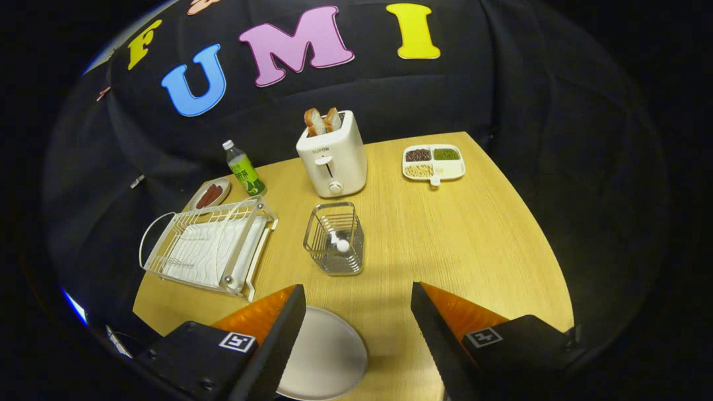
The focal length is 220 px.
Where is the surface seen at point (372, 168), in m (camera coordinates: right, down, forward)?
(0.040, -0.096, 0.560)

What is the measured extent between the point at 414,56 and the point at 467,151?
0.428 meters

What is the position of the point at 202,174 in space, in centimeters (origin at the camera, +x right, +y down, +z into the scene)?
(-76.5, -15.2, 87.0)

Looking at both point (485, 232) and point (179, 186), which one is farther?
point (179, 186)

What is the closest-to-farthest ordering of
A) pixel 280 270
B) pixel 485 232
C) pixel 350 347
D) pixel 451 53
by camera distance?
pixel 350 347 < pixel 485 232 < pixel 280 270 < pixel 451 53

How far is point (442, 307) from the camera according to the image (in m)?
0.098

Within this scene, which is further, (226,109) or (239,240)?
(226,109)

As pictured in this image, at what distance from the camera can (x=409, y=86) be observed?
0.649 metres

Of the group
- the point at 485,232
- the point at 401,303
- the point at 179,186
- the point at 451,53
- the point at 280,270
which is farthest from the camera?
the point at 179,186

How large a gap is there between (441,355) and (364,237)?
0.319 m

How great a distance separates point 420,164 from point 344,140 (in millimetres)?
199

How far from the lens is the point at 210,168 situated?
0.851 m

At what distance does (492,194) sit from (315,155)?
373mm

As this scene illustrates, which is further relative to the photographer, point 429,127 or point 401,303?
point 429,127

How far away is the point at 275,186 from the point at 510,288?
646mm

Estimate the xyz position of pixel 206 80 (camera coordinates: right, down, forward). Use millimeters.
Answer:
(-567, -526, 539)

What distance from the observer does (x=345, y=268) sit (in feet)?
1.039

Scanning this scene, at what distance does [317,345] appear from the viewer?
238 mm

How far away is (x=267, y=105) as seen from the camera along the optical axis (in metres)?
0.671

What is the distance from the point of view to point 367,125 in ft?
2.504

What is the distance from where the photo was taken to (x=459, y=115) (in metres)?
0.734

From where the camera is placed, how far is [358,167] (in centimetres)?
46.4

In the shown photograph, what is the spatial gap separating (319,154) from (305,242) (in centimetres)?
21.1
